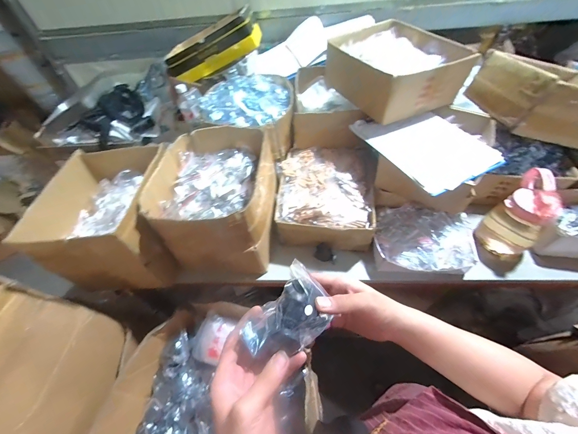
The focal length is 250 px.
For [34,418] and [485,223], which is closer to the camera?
[34,418]

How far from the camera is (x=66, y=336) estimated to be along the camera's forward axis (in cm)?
52.1

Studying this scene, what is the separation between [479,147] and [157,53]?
54.16 inches

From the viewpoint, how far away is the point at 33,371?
46.6cm

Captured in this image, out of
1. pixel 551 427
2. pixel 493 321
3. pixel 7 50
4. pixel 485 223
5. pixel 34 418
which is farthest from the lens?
pixel 7 50

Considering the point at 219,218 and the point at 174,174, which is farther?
the point at 174,174

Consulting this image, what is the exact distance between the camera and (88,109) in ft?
3.607

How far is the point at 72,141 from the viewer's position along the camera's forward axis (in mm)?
1153

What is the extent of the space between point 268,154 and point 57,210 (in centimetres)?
54.0

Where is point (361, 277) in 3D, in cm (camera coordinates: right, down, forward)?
(19.1, 15.8, 64.7)

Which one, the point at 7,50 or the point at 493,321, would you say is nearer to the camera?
the point at 493,321

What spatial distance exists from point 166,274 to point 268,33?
1042mm

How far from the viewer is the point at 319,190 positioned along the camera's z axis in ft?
2.161

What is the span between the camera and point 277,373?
260 millimetres

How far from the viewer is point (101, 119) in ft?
3.706

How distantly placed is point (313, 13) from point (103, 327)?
1.347 metres

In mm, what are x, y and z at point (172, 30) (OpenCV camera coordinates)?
(-527, -840, 1109)

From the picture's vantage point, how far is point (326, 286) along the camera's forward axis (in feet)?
1.104

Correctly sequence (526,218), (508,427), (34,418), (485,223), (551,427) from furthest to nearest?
(485,223) → (526,218) → (34,418) → (508,427) → (551,427)

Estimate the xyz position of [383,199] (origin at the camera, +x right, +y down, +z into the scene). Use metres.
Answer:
(0.262, -0.048, 0.681)

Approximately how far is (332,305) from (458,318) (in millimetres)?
1230

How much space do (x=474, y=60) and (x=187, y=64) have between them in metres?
0.912

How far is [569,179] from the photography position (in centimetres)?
64.6
